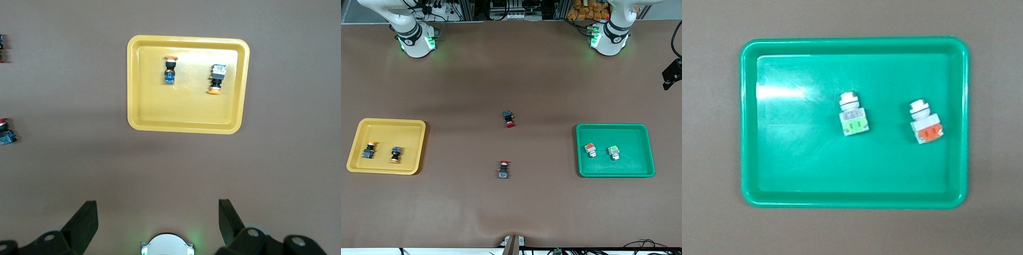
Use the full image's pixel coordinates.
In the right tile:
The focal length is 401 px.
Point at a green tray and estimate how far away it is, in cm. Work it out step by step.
Position in the image: (805, 171)
Edge pixels: (741, 123), (968, 123)
Size in pixels = 968 - 741 = 227 px
Physical size ≈ 33.7 cm
Distance = focal length · physical size / size in pixels = 401 · 33.7 / 227 = 59.5 cm
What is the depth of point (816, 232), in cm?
62.6
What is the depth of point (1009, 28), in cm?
59.5
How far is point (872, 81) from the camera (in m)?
0.607
